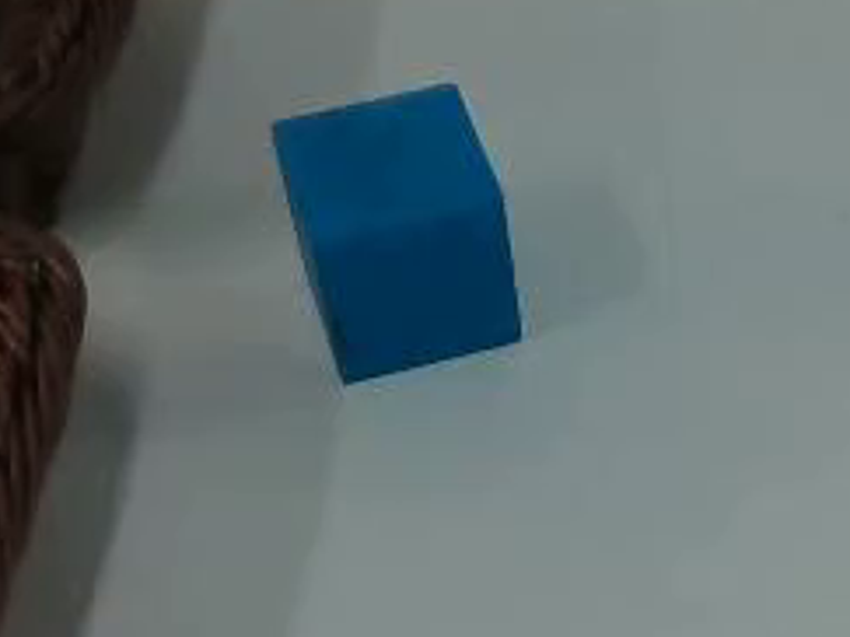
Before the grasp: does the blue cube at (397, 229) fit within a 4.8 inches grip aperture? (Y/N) Y
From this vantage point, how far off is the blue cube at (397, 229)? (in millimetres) 515
